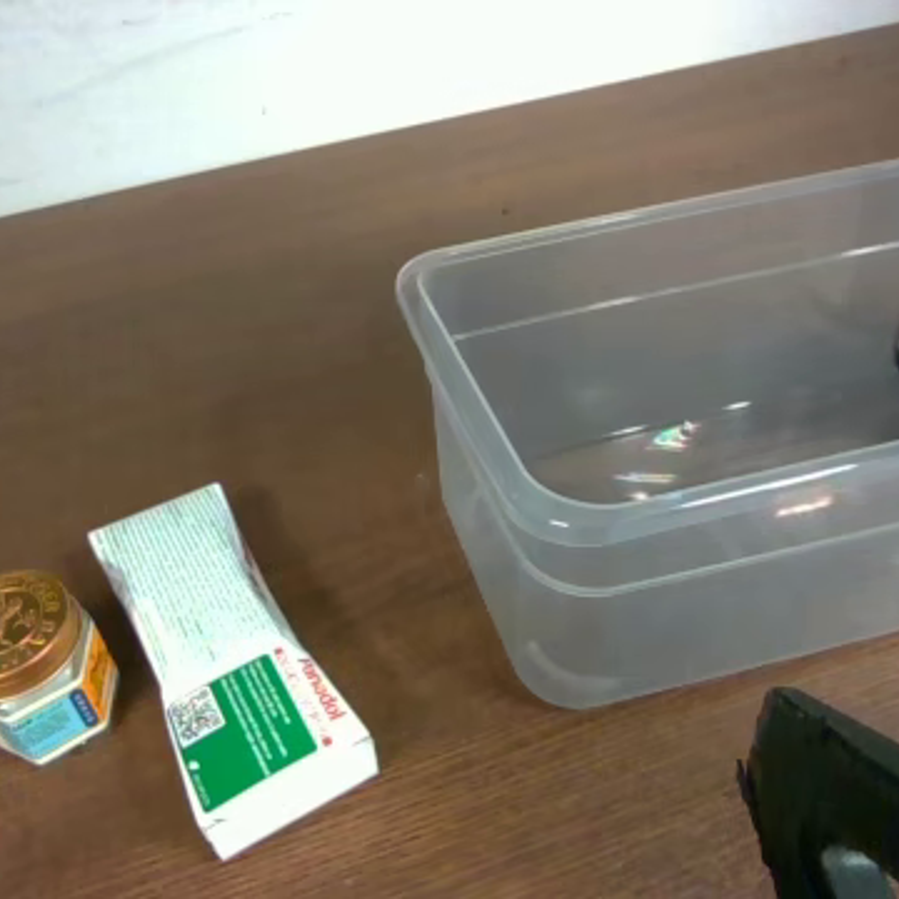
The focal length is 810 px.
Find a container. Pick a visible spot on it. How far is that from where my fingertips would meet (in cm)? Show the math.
Where the fingertips would meet: pixel (358, 738), depth ≈ 9.5 cm
Container: pixel (730, 508), depth ≈ 18.5 cm
Forward = object depth - fingertip depth = 18.5 - 9.5 = 9.0 cm
Right of the fingertips ≈ 8.4 cm
Down from the fingertips ≈ -2.1 cm
Straight-line distance = sqrt(forward^2 + right^2 + down^2) = sqrt(9.0^2 + 8.4^2 + (-2.1)^2) = 12.5 cm
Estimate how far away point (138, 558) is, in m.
0.27
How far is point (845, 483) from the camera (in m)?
0.19
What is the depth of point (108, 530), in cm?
28.6
